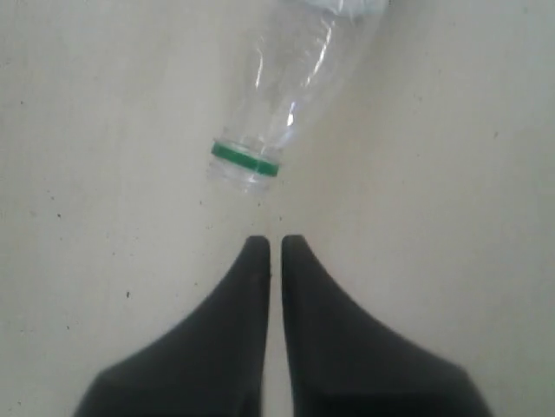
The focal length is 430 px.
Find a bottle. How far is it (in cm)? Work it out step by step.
Pixel: (307, 48)
Opposite edges: (247, 63), (328, 103)
Size in pixels = √((328 − 247)² + (103 − 63)²) = 90 px
True size ≈ 4.6 cm
Depth = focal length × true size / size in pixels = 430 × 4.6 / 90 = 22.0 cm
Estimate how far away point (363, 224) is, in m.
0.214
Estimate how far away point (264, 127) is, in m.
0.219
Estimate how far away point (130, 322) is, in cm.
22.8
